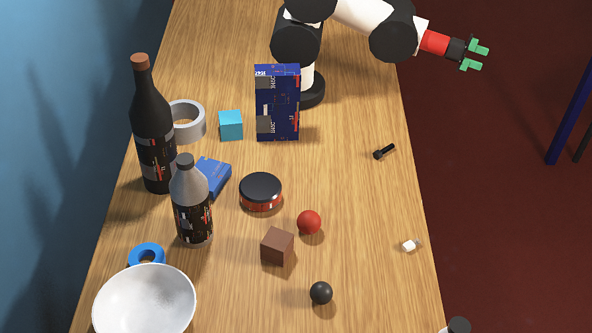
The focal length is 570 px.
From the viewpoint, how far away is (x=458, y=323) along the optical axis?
79.5 cm

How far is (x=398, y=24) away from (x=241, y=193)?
50.0 cm

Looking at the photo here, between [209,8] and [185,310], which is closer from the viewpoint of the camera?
[185,310]

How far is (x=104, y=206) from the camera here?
1.48m

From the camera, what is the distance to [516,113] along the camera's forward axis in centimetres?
271.9

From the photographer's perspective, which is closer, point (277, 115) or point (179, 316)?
point (179, 316)

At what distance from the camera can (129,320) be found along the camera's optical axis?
0.94m

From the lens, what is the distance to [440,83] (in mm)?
2870

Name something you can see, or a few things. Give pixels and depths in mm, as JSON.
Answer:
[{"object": "bolt", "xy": [380, 152], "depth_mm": 1228}, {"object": "box", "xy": [277, 101], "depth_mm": 1193}, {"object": "ball", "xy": [308, 222], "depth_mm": 1056}, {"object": "can", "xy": [260, 191], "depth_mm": 1115}]

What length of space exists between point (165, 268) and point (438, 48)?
75.6 centimetres

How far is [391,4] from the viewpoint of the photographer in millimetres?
1282

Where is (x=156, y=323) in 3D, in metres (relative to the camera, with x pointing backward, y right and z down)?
(-0.942, -0.230, 0.258)

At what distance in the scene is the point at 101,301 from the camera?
93.2cm

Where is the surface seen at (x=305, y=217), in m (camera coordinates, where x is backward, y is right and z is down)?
(-1.060, 0.018, 0.095)

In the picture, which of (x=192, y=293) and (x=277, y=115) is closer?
(x=192, y=293)

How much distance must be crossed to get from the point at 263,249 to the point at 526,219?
156.3 centimetres

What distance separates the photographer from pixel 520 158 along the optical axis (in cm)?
249.6

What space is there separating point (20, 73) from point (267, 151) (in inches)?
19.84
